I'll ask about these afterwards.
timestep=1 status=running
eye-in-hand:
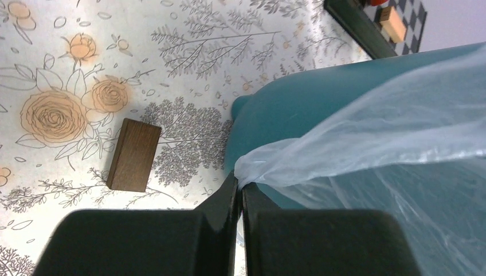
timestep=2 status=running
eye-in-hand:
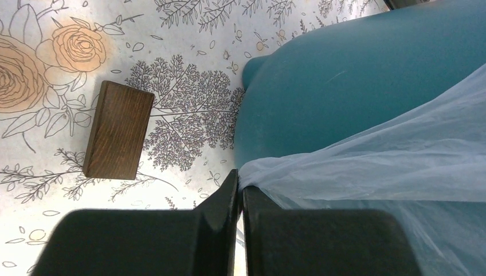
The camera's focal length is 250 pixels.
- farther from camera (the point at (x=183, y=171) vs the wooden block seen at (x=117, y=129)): The point at (x=183, y=171).
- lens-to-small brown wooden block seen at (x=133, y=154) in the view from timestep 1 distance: 20.6 cm.
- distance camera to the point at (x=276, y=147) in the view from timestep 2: 14.9 cm.
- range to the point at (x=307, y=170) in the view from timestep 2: 11.0 cm.
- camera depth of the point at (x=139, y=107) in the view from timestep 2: 15.8 cm.
